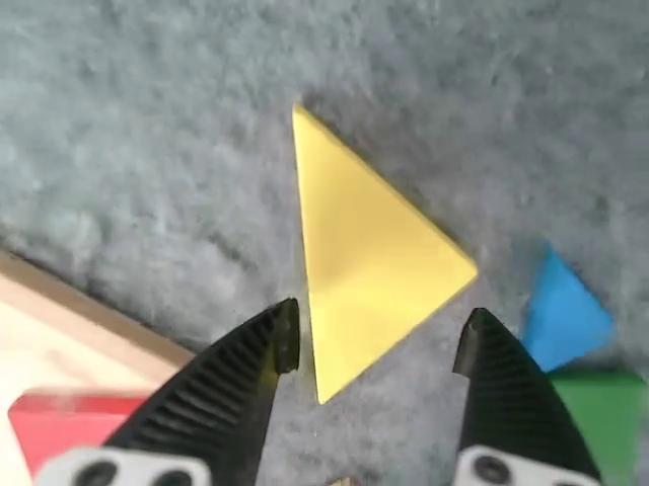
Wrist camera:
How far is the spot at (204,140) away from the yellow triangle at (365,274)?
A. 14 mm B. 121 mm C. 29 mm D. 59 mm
D.
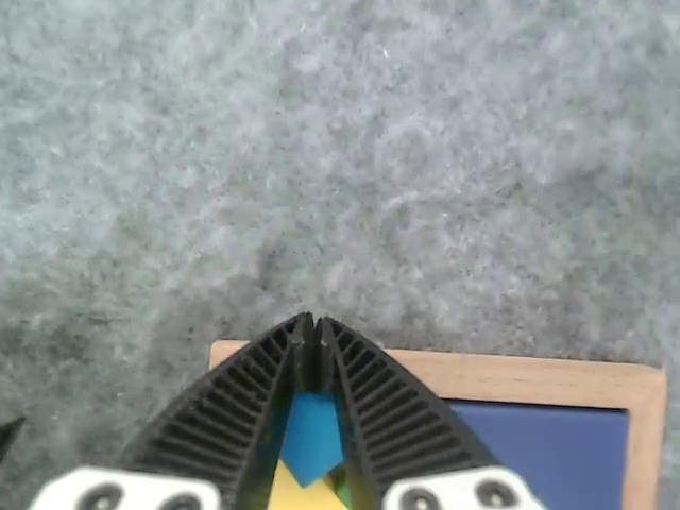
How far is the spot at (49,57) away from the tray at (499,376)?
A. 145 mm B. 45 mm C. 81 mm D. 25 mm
A.
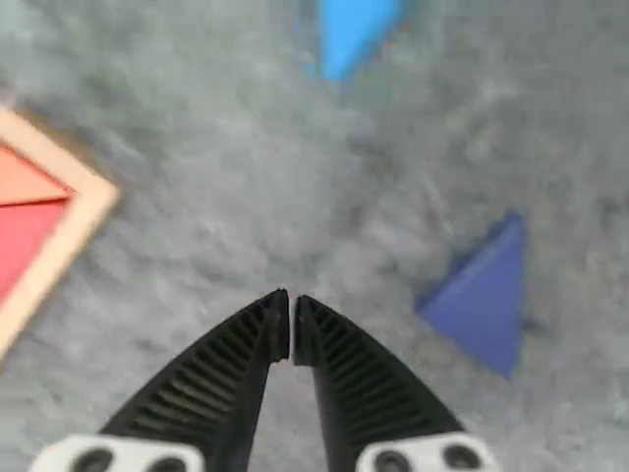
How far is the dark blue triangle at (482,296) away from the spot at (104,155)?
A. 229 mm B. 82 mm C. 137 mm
C.
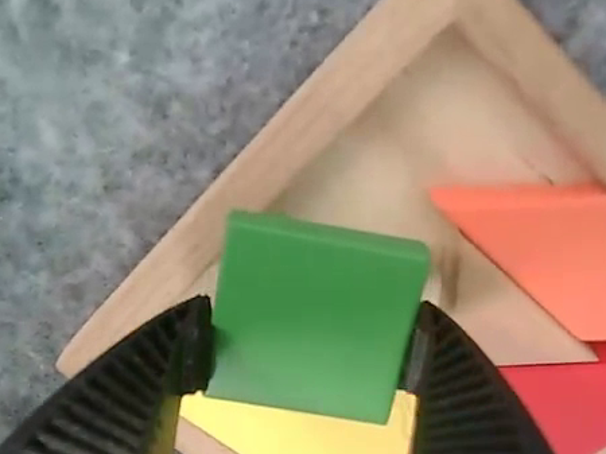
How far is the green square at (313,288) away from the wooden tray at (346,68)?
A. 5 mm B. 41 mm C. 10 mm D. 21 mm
B.
